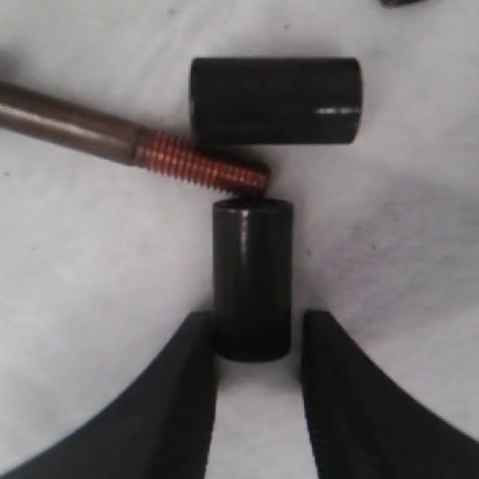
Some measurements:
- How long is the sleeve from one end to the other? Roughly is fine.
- 0.03 metres.
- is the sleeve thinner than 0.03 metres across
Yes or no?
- Yes.
